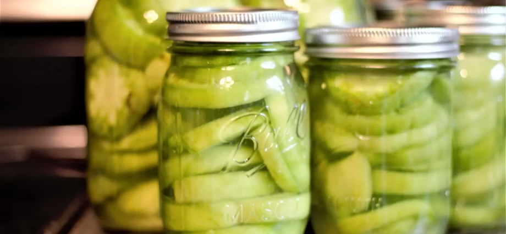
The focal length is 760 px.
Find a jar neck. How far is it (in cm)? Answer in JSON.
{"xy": [232, 48], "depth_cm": 42.1}
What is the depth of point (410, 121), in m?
0.448
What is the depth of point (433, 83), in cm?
45.3
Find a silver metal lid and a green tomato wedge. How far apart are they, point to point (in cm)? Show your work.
Silver metal lid: pixel (383, 42), depth ≈ 43.8 cm
Green tomato wedge: pixel (222, 87), depth ≈ 42.1 cm
Gap across the image ≈ 9.6 cm
Depth gap = 43.8 − 42.1 = 1.7 cm
Straight-line distance = √(gap across the image² + depth gap²) = √(9.6² + 1.7²) = 9.7 cm
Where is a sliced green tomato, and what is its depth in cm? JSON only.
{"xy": [385, 120], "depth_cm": 44.6}
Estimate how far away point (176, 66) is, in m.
0.439
